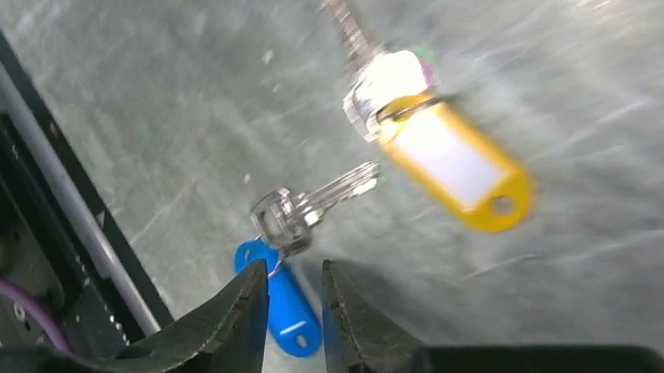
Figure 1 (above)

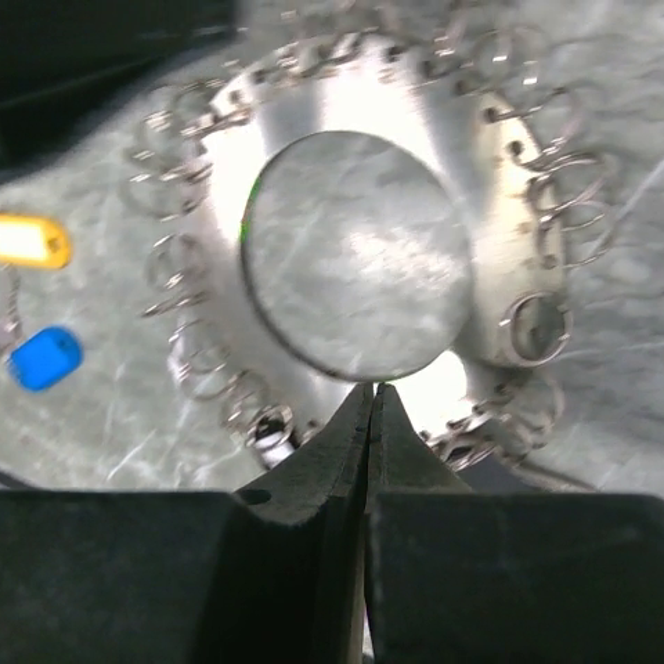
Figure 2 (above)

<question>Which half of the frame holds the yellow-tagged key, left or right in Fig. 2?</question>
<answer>left</answer>
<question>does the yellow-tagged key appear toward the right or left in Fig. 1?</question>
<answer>right</answer>
